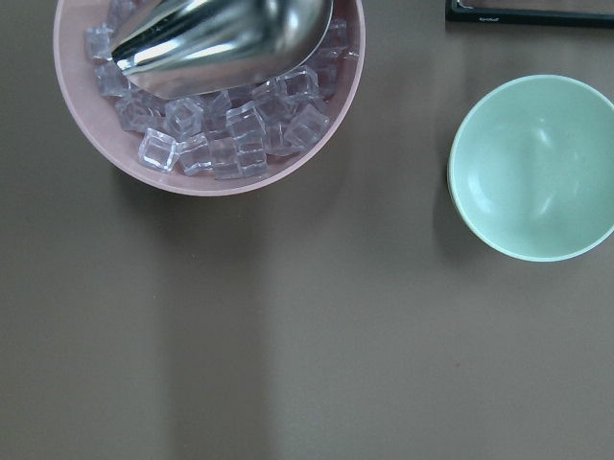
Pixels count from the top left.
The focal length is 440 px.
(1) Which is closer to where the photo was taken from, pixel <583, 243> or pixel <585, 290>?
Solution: Pixel <583, 243>
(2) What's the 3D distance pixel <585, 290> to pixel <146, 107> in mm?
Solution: 380 millimetres
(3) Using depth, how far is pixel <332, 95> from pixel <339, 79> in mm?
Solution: 12 millimetres
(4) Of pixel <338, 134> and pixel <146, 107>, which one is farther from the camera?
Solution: Pixel <338, 134>
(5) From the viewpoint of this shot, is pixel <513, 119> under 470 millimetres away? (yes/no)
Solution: Yes
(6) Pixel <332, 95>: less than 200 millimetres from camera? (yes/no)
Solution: No
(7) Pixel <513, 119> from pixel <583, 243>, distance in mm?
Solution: 108 millimetres
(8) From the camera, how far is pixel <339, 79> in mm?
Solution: 314 millimetres
